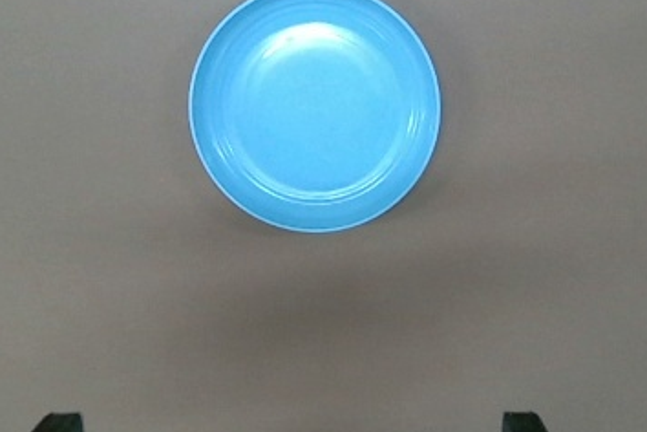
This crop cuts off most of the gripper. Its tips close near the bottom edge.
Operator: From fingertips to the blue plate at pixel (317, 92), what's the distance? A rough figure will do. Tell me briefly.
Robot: 42 centimeters, roughly.
